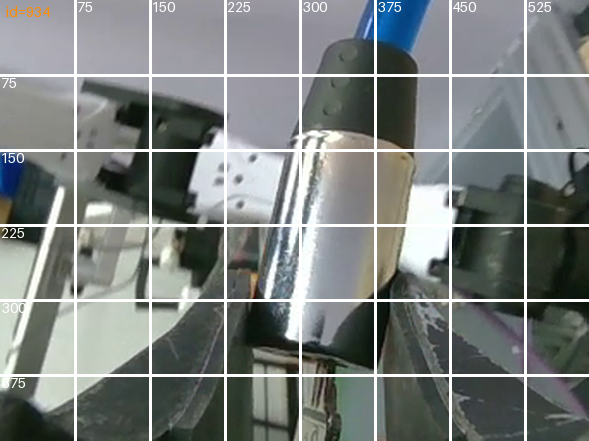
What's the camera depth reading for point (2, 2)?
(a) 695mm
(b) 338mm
a
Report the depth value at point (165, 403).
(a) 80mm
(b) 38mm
a
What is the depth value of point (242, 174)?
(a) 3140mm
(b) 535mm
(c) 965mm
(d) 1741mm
b
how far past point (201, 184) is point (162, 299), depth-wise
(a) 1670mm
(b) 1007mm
a
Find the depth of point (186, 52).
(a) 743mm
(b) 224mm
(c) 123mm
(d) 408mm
a
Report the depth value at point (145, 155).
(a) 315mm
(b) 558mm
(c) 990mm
b
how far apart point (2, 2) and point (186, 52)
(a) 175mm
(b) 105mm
a
